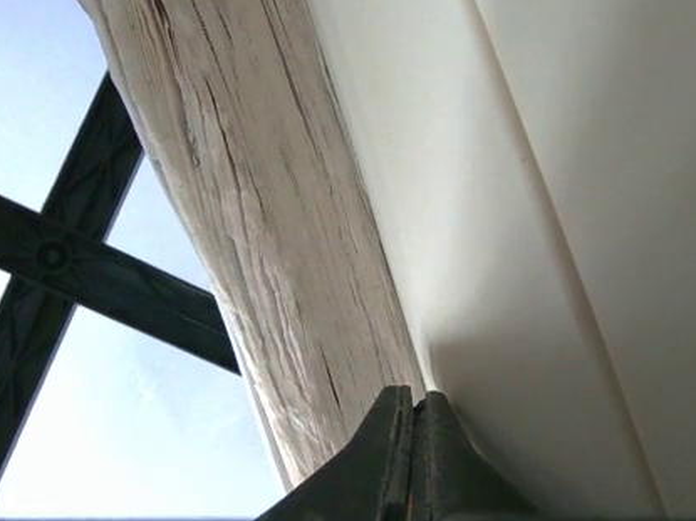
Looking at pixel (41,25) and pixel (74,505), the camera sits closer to pixel (41,25).
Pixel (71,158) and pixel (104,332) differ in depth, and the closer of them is pixel (71,158).
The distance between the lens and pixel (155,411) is 57.3 cm.
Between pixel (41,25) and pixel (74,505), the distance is 35.9 cm.
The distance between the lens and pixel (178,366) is 56.1 cm.
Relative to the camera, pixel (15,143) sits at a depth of 47.2 cm.
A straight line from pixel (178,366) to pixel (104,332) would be 5.9 cm long.
